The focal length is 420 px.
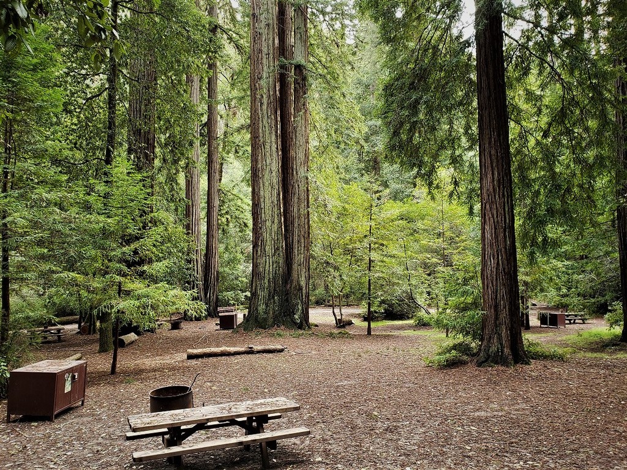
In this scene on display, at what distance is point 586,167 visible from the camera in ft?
28.0

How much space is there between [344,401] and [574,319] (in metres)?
15.5

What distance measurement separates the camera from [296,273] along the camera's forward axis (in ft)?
41.9

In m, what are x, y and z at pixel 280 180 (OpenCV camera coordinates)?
(-0.99, -1.64, 12.75)

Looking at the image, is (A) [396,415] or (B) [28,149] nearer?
(A) [396,415]

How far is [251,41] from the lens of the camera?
42.5 feet

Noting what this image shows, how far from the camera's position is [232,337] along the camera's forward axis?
11.4 metres

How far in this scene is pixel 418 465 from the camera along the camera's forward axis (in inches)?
152

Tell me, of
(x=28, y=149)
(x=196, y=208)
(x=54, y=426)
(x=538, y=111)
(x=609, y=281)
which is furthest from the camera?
(x=196, y=208)

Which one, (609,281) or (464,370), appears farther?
(609,281)

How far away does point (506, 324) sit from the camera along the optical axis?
753 centimetres

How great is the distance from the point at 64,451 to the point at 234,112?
18.6m

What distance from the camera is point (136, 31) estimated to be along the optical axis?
10.8 metres

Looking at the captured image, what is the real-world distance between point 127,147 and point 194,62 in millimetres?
3275

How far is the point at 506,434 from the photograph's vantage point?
14.8ft

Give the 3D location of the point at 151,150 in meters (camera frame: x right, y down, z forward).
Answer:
(-4.87, -2.55, 12.66)

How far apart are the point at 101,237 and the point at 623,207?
11.1 m

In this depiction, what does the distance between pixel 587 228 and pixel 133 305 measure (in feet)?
34.8

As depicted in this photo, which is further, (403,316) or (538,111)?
(403,316)

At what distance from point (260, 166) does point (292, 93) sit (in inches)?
112

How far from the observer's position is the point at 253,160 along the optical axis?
12.8m

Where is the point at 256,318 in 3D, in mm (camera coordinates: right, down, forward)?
(-1650, 2409, 12133)

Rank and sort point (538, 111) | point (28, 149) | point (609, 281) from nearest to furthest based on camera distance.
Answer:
1. point (28, 149)
2. point (538, 111)
3. point (609, 281)
